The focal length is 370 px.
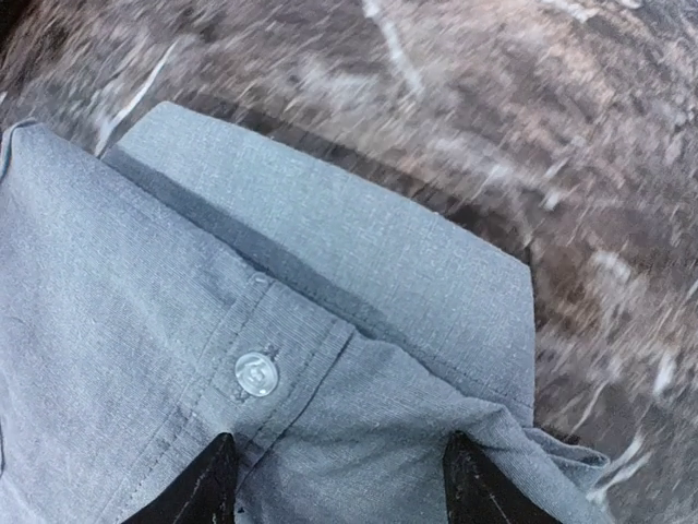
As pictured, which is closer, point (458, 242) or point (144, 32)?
point (458, 242)

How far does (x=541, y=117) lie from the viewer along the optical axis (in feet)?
0.356

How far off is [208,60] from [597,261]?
0.524ft

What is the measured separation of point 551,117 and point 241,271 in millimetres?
113

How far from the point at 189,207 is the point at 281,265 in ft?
0.121

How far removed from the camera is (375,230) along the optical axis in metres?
0.106

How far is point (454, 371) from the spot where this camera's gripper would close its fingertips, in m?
0.039

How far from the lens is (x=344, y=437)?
9.1cm

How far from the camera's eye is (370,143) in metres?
0.115

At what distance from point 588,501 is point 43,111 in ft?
0.972

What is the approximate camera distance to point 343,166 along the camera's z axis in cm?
11.6

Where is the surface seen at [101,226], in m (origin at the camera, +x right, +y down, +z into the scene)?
(-0.078, -0.012, 0.105)

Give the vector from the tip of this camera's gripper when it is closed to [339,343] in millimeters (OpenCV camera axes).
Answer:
(0, -31, 1)

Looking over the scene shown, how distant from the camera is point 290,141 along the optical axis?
119mm

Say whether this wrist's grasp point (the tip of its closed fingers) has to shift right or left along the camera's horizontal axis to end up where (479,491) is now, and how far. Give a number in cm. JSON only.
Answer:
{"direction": "right", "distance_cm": 3.0}

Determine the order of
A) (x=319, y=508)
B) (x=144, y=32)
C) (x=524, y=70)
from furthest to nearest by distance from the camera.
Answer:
(x=144, y=32), (x=524, y=70), (x=319, y=508)

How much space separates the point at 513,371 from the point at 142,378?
110 mm

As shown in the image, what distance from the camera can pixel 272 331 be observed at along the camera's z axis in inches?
3.79

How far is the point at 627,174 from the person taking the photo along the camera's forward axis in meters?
0.102

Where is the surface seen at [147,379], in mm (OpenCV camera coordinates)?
(-58, 35, 99)

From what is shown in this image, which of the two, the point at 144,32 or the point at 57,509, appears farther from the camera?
the point at 144,32

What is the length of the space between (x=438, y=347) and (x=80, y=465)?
0.130 m

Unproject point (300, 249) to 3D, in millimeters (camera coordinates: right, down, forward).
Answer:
(-11, -4, 107)

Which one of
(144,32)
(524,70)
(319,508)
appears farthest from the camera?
(144,32)

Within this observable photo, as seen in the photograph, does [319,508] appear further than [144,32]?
No

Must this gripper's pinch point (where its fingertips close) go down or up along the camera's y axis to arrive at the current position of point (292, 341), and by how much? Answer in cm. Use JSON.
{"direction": "up", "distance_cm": 3.2}

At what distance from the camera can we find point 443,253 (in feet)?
0.342
